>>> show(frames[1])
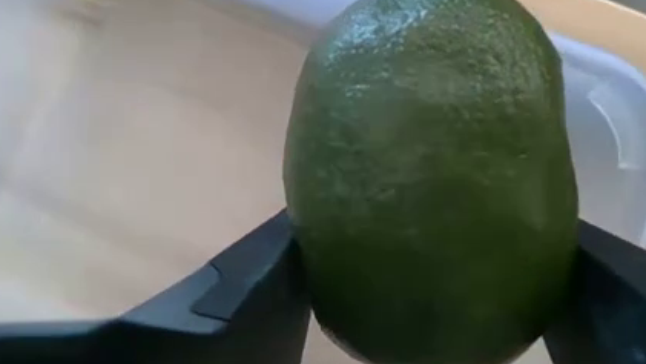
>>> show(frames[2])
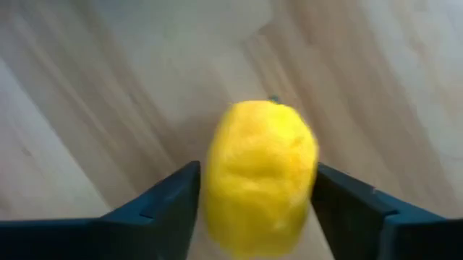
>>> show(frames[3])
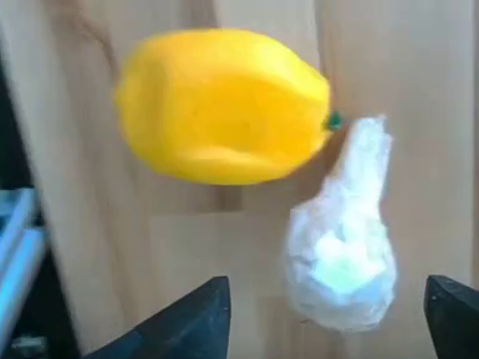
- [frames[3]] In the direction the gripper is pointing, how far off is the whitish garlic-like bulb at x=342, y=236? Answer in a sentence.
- Ignoring sideways offset, the whitish garlic-like bulb at x=342, y=236 is ahead of the fingertips along the tool axis by 1.8 cm.
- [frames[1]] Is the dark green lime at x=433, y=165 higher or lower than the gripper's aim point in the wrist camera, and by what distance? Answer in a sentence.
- On the wrist cam picture, the dark green lime at x=433, y=165 is away from where the fingers aim, vertically, by 2.6 cm up.
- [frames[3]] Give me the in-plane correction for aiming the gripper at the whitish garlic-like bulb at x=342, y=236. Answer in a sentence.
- Aiming the tool tip at the whitish garlic-like bulb at x=342, y=236 without moving forward requires 0.3 cm to the right and 0.9 cm up.
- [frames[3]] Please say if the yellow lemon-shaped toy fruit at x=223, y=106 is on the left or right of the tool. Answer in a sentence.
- Horizontally, the yellow lemon-shaped toy fruit at x=223, y=106 is offset from the gripper to the left.
